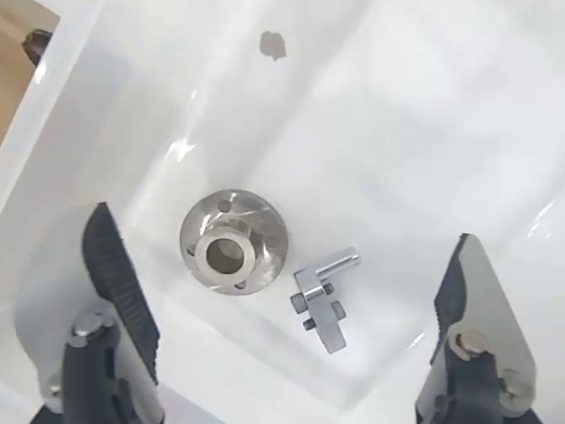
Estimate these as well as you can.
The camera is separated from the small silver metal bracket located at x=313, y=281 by 20.0 centimetres.
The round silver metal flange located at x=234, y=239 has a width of 5.2 centimetres.
